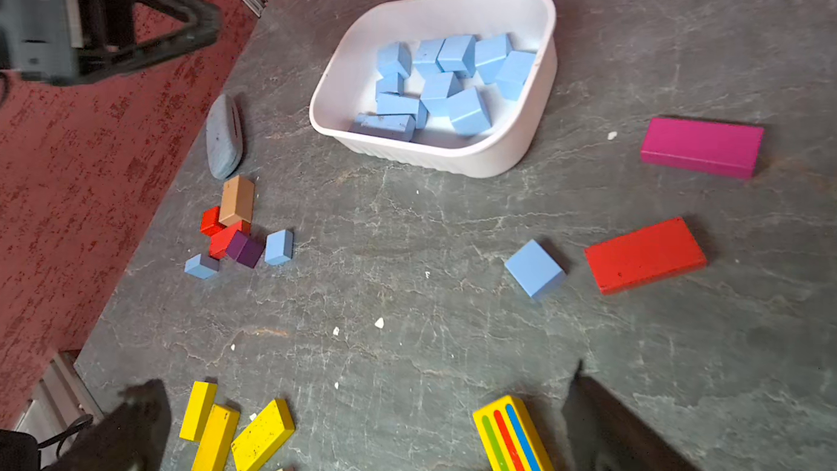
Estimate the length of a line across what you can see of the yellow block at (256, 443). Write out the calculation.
Real size ≈ 6.4 cm
Endpoints: (236, 465), (288, 410)
Apparent size = √((288 - 236)² + (465 - 410)²) = 76 px
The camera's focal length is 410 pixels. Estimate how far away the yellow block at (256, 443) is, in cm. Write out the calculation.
Depth = focal length × real size / apparent size = 410 × 6.4 / 76 = 34.5 cm
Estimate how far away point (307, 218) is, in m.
0.477
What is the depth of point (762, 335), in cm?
22.6
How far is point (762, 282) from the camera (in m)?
0.235
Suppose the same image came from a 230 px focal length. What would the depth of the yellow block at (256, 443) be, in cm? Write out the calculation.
Depth = focal length × real size / apparent size = 230 × 6.4 / 76 = 19.4 cm
